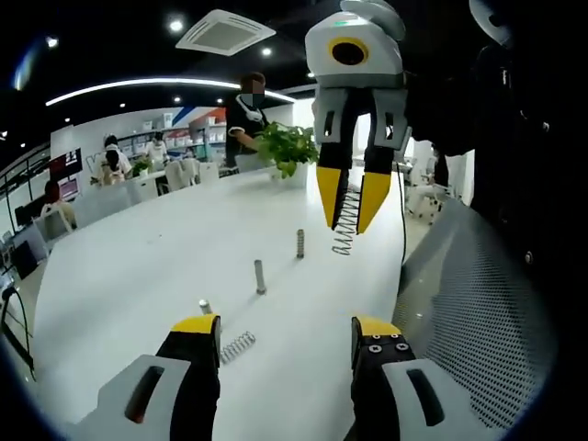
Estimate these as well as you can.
Operator: Please compare the surface at (197, 297) and the surface at (139, 143) and say which is nearer to the camera. Reply in plain English.
Robot: The surface at (197, 297) is the nearer one.
Operator: Does the gap between the lens and the surface at (162, 310) exceed 0.6 meters? (Y/N)
Robot: N
Operator: What is the true 3D distance from the surface at (197, 297) to the surface at (143, 130)? Reply in plain English.
Robot: I get 5.59 meters.
Operator: The surface at (238, 69) and the surface at (139, 143): distance? Reply in plain English.
Robot: Close to 3.10 meters.
Operator: Okay, how far behind the surface at (296, 288) does the surface at (420, 231) sit? Reply in plain English.
Robot: 2.11 meters more distance.
Operator: What's the camera depth reading for the surface at (143, 130)? Reply in plain English.
Robot: The depth is 3.54 meters.
